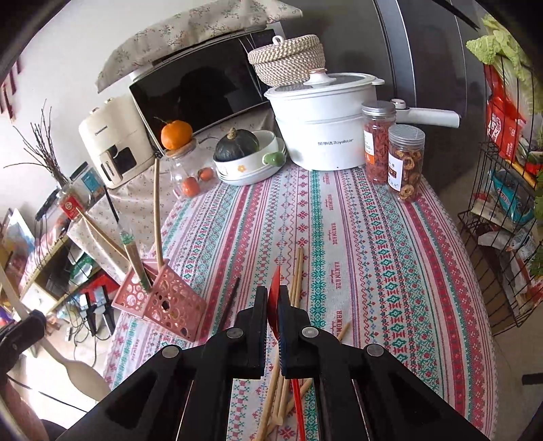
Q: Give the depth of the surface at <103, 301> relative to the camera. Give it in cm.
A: 65.1
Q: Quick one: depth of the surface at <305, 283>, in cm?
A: 25.9
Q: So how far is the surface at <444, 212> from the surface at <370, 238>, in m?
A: 0.146
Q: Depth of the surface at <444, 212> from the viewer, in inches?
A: 9.9
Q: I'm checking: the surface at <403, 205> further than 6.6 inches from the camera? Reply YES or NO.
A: YES
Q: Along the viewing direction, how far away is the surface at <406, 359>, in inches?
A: 6.1
